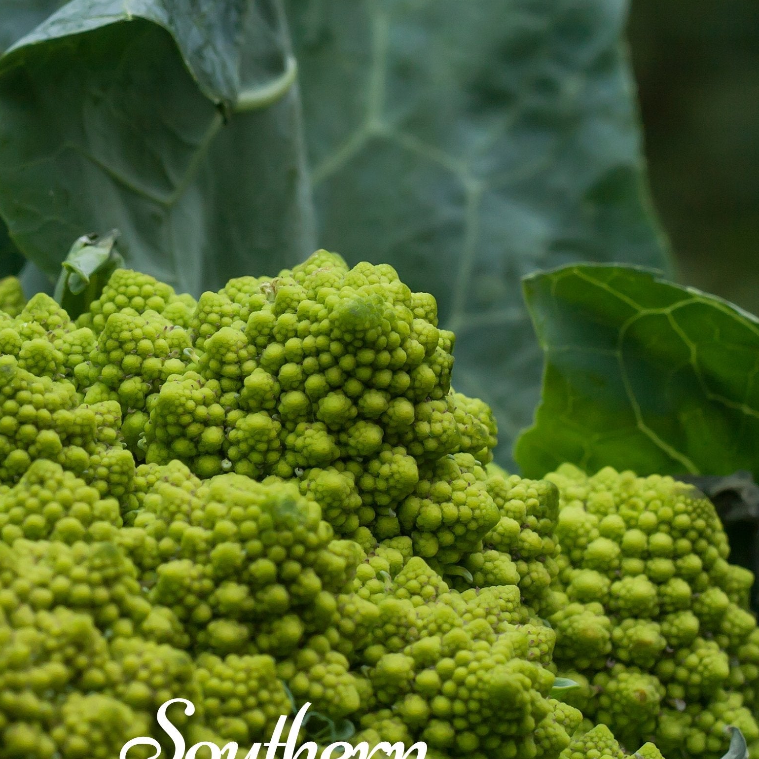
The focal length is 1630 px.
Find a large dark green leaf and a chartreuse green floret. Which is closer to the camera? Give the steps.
Large dark green leaf: pixel (472, 130), depth ~ 33.0 cm
Chartreuse green floret: pixel (315, 379), depth ~ 21.4 cm
Compare the depths: 21.4 < 33.0
Closer to the camera: chartreuse green floret
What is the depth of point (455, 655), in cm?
20.5
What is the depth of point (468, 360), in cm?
31.9
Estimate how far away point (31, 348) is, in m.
0.22
